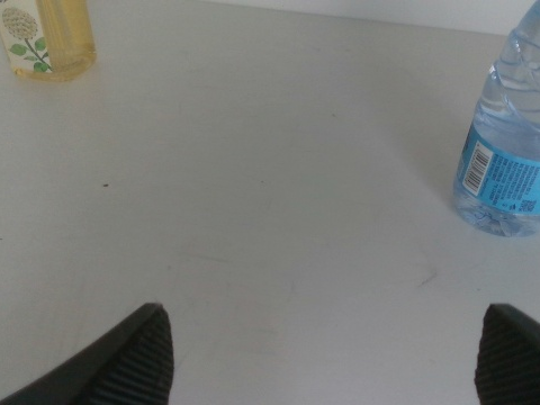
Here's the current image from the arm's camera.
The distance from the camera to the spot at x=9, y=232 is two hundred ninety-nine millimetres.
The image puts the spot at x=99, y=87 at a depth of four hundred thirty-four millimetres.
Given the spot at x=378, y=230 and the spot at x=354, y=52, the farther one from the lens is the spot at x=354, y=52.
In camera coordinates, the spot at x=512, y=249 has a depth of three hundred two millimetres.
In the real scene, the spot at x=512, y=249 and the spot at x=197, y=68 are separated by three hundred ten millimetres, point to point.
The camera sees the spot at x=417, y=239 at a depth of three hundred five millimetres.
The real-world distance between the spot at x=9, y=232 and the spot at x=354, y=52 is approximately three hundred fifty-nine millimetres.
